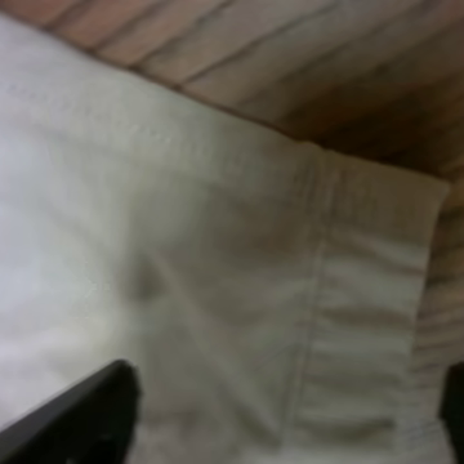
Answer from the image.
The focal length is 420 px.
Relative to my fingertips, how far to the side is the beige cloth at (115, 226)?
4.9 cm left.

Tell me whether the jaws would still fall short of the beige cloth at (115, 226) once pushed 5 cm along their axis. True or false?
False.

